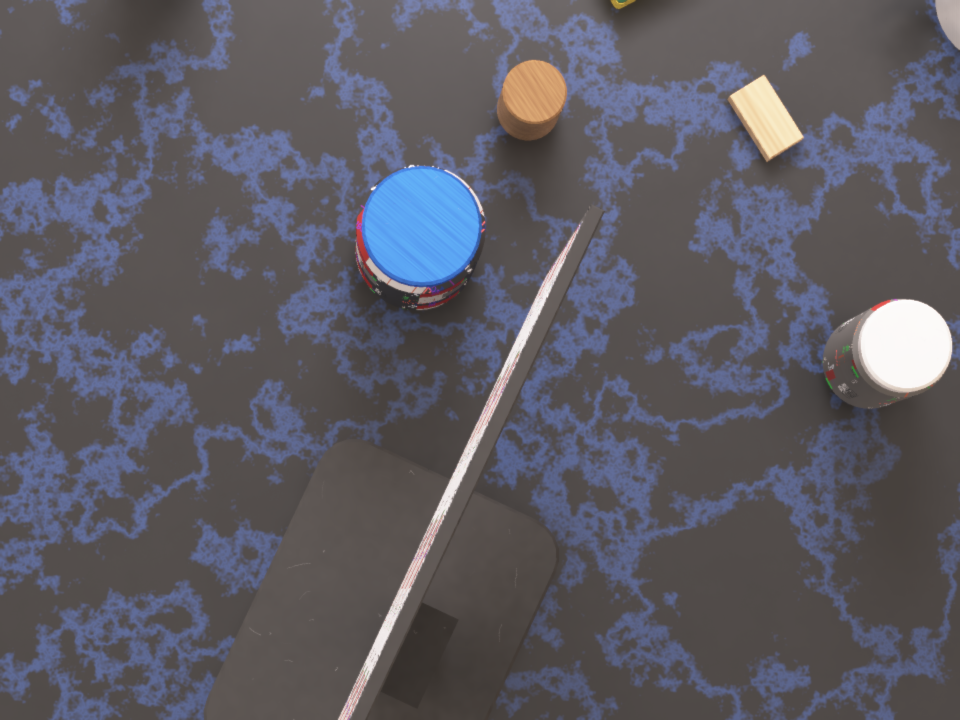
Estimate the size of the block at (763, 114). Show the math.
Actual span ~ 4.9 cm
Opposite edges: (745, 86), (785, 149)
Span in the image = sqrt((785 - 745)**2 + (149 - 86)**2) = 75 px
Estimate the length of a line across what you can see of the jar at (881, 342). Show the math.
Actual span ~ 6.0 cm
Opposite edges: (866, 311), (908, 396)
Span in the image = sqrt((908 - 866)**2 + (396 - 311)**2) = 95 px
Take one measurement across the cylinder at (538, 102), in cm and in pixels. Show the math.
Actual span ~ 4.0 cm
Opposite edges: (501, 90), (561, 110)
Span in the image = sqrt((561 - 501)**2 + (110 - 90)**2) = 63 px
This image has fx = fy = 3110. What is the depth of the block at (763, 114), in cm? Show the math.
Depth = focal length * actual span / span in the image = 3110 * 4.9 / 75 = 203.2 cm
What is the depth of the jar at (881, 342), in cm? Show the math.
Depth = focal length * actual span / span in the image = 3110 * 6.0 / 95 = 196.4 cm
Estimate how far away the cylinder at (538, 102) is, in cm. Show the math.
Depth = focal length * actual span / span in the image = 3110 * 4.0 / 63 = 197.5 cm
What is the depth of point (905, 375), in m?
1.905
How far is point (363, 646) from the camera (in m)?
2.011
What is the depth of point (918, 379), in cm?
190.5
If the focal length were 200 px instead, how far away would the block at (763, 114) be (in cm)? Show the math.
Depth = focal length * actual span / span in the image = 200 * 4.9 / 75 = 13.1 cm
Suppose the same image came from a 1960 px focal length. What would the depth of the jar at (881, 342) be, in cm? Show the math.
Depth = focal length * actual span / span in the image = 1960 * 6.0 / 95 = 123.8 cm
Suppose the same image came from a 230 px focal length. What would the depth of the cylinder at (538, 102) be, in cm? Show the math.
Depth = focal length * actual span / span in the image = 230 * 4.0 / 63 = 14.6 cm
